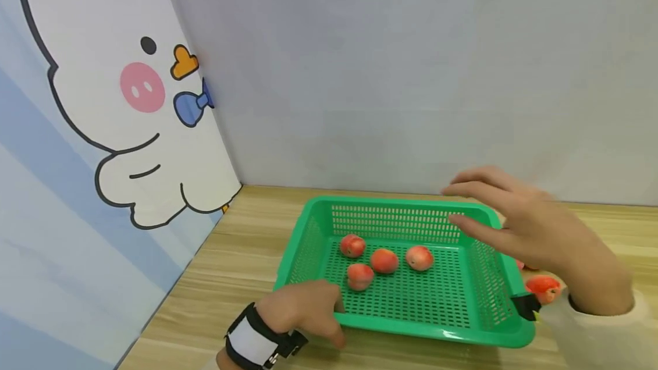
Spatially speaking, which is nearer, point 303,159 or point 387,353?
point 387,353

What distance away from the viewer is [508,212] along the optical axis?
0.275 metres

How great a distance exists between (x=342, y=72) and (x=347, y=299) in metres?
0.476

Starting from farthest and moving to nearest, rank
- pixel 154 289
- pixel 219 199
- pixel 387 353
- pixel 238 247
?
pixel 219 199, pixel 238 247, pixel 154 289, pixel 387 353

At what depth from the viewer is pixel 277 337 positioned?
34.3cm

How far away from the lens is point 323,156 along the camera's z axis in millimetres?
735

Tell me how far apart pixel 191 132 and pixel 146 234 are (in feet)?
0.780

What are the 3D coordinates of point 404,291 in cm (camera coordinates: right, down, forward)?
(13.4, 21.0, 52.1)

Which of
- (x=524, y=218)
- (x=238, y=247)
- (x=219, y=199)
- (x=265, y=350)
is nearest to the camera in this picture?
(x=524, y=218)

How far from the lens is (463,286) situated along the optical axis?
0.518 m

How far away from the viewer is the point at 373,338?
18.25 inches

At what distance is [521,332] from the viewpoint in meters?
0.368

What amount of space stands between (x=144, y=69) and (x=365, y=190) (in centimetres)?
53.7

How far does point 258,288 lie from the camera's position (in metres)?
0.561

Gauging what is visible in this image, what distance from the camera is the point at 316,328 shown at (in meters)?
0.363

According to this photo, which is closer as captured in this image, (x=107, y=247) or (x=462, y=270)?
(x=107, y=247)

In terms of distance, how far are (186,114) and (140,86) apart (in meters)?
0.107

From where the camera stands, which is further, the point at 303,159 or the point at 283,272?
the point at 303,159

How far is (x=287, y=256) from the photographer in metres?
0.488

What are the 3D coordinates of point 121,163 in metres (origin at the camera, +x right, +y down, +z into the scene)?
(-0.323, -0.038, 0.465)

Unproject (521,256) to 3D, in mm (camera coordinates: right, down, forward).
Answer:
(177, 73, 269)

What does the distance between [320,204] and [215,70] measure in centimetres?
38.4

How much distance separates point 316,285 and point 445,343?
23.3 cm
